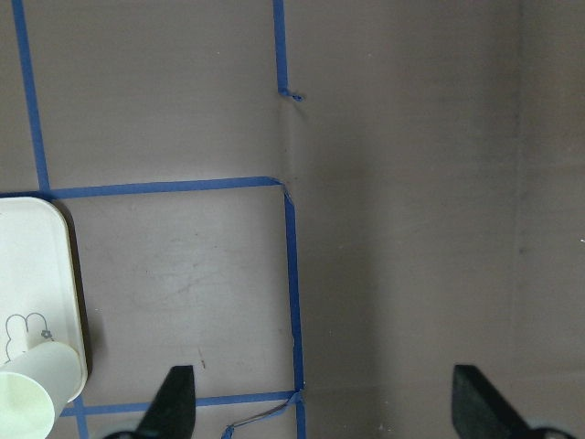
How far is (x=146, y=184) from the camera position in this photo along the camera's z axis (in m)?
0.42

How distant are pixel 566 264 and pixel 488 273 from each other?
0.09 metres

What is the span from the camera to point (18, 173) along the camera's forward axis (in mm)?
415

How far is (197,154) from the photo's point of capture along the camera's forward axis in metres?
0.42

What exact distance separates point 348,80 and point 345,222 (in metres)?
0.14

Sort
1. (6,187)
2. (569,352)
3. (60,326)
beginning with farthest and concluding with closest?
(569,352) → (60,326) → (6,187)

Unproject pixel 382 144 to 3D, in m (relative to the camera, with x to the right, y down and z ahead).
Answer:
(0.089, -0.077, 0.428)

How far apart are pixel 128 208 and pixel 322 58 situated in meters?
0.24

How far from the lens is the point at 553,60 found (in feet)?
1.39

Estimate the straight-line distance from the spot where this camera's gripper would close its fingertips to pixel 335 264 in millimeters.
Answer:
289

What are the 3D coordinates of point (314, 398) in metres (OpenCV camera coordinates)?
(0.022, 0.197, 0.472)

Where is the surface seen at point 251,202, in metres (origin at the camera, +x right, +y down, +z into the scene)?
(-0.044, -0.019, 0.431)

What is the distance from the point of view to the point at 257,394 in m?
0.47

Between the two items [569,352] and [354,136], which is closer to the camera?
[354,136]

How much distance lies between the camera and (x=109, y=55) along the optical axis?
0.40m

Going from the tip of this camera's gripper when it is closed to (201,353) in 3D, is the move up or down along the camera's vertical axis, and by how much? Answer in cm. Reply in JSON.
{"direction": "down", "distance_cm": 8.5}

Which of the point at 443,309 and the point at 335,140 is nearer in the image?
the point at 335,140

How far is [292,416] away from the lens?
0.47 metres

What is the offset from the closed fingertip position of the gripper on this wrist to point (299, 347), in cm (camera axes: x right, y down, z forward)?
(-0.7, 8.0, 30.1)

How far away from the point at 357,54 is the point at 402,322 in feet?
0.93

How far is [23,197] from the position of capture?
40.5 cm

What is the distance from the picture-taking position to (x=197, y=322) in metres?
0.45

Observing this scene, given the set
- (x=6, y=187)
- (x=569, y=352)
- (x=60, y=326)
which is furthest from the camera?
(x=569, y=352)

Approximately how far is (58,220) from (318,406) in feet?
1.10

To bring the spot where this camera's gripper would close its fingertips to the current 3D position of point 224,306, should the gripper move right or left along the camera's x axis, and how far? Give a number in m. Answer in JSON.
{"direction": "left", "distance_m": 0.087}

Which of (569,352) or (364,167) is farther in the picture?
(569,352)

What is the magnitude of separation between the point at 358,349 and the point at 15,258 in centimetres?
37.0
